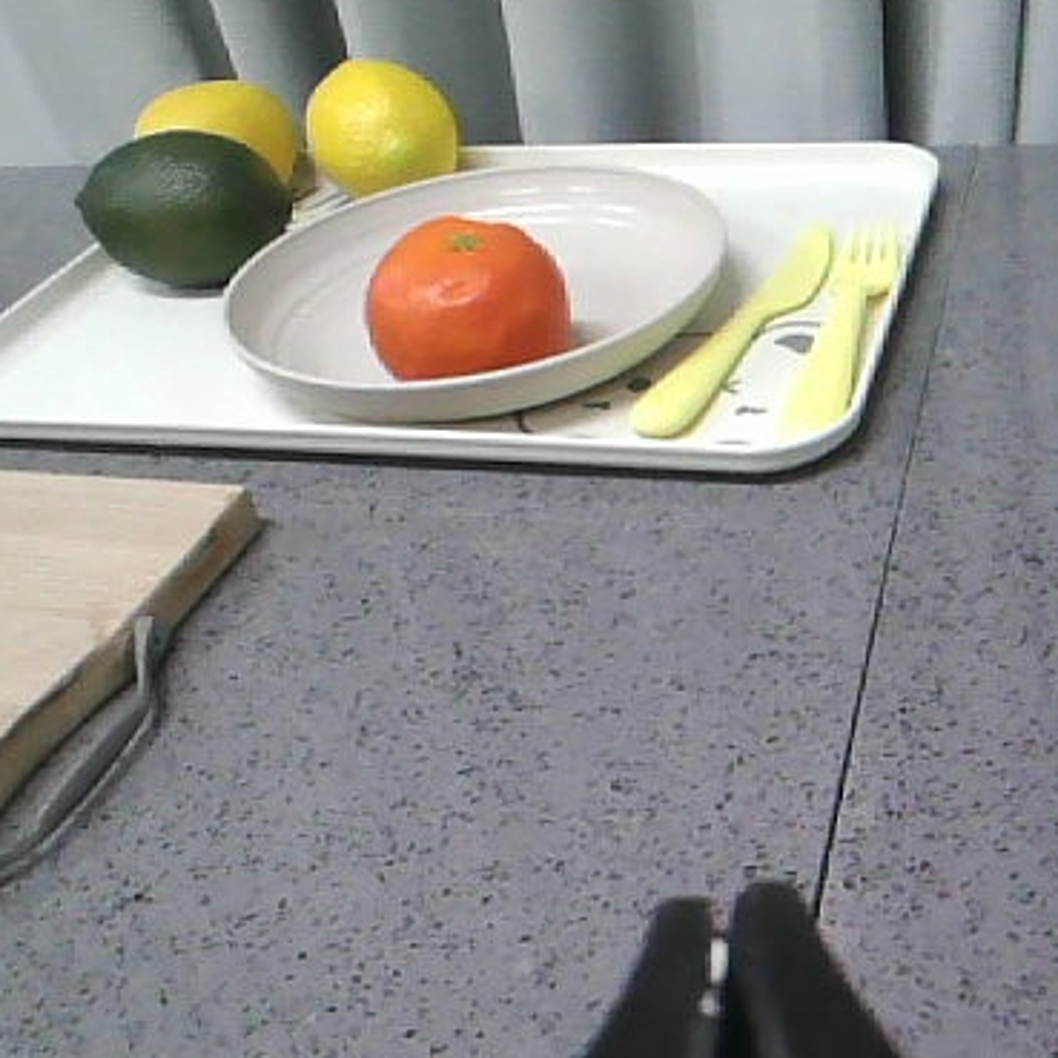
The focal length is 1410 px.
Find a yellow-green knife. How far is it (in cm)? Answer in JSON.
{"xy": [666, 408], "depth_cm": 49.5}
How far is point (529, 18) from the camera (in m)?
0.699
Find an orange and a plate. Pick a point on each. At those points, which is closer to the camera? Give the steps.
Orange: pixel (463, 299), depth ≈ 48.3 cm
Plate: pixel (635, 236), depth ≈ 61.3 cm
Compare the depths: 48.3 < 61.3
Closer to the camera: orange
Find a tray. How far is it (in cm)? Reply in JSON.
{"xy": [101, 356], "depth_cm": 58.7}
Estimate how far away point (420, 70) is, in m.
0.750
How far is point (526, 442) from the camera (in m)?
0.479
